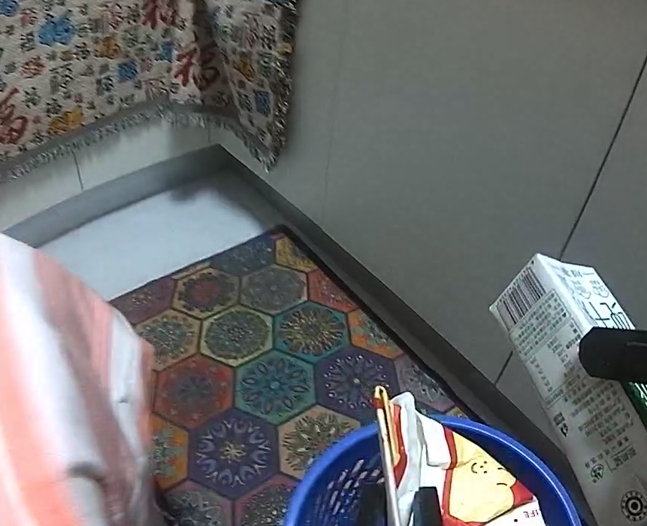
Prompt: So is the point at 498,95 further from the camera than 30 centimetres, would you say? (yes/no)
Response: yes

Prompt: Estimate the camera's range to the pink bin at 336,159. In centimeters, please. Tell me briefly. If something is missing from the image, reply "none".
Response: none

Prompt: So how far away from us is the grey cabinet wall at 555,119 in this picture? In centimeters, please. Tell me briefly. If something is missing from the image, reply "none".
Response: Close to 39.6 centimetres.

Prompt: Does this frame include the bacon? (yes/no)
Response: no

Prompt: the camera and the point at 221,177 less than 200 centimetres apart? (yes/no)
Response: yes

